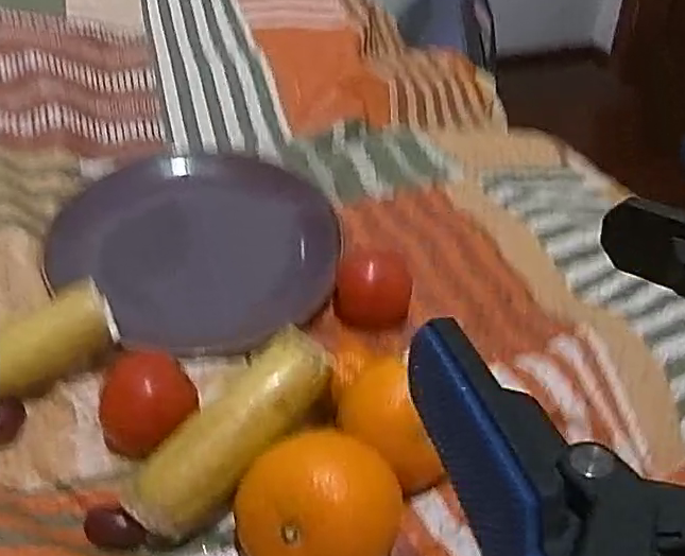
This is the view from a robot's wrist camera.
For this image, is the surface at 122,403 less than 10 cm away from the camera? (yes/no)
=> No
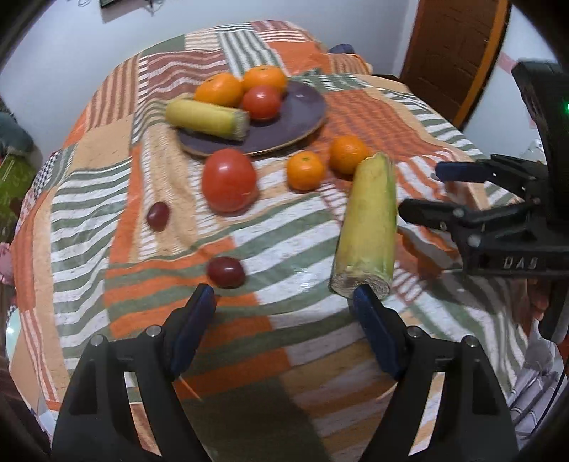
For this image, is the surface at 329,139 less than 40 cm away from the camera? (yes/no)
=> Yes
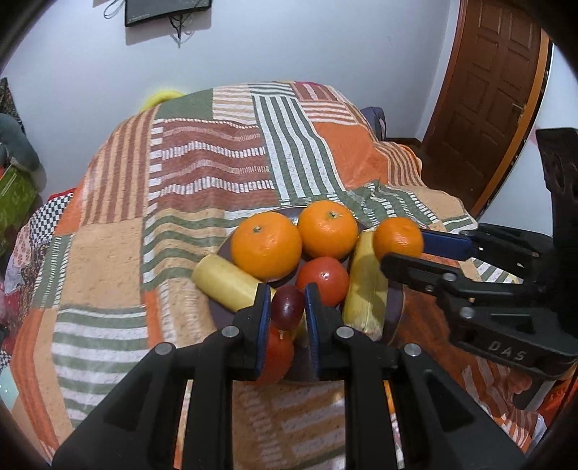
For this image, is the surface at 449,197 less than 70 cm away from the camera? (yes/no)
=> Yes
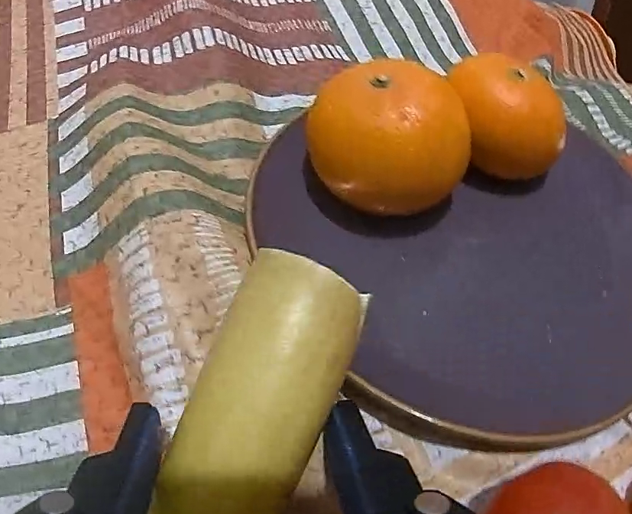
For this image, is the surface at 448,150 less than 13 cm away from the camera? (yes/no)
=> No
